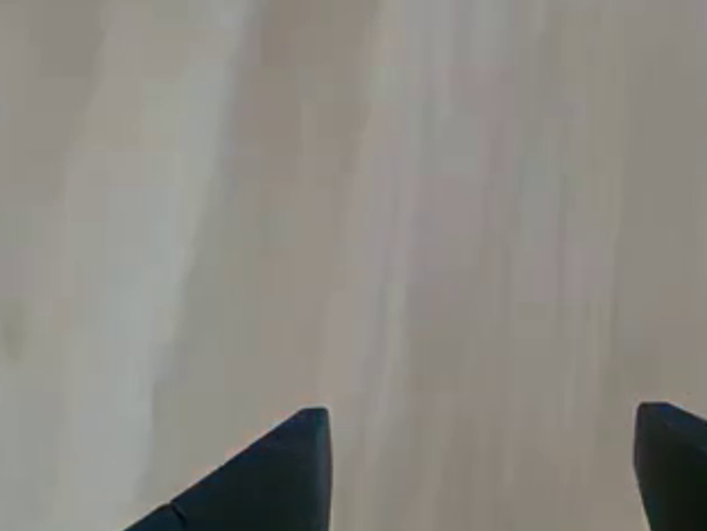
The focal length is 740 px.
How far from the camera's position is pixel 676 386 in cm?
23.3

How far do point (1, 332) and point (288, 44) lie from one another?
0.138 metres

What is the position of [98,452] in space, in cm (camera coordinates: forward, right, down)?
(23.6, -8.0, 5.9)

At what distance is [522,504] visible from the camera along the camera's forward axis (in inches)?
8.89

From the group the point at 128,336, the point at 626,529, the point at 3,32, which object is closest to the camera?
the point at 626,529

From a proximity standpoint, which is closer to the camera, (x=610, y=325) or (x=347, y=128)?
(x=610, y=325)

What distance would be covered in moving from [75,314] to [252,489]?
0.617ft

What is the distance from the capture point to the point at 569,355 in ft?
0.778

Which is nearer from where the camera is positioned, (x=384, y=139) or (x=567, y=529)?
(x=567, y=529)

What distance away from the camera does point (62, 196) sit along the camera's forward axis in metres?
0.258

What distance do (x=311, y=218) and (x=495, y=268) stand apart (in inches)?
2.54

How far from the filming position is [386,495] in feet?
0.749

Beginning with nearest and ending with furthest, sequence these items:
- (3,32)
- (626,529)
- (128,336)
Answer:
1. (626,529)
2. (128,336)
3. (3,32)

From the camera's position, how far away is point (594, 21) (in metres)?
0.267

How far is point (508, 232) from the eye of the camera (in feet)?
0.815

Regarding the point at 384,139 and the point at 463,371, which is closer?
the point at 463,371

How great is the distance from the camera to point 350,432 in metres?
0.234

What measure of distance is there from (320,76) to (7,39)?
0.368 ft

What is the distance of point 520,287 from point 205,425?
0.112 metres

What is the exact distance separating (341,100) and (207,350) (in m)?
0.098

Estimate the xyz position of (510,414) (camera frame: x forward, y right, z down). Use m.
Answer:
(0.233, 0.051, 0.048)

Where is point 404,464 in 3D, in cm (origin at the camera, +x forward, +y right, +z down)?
(23.1, 1.6, 6.3)

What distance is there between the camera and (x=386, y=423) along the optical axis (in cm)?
23.4
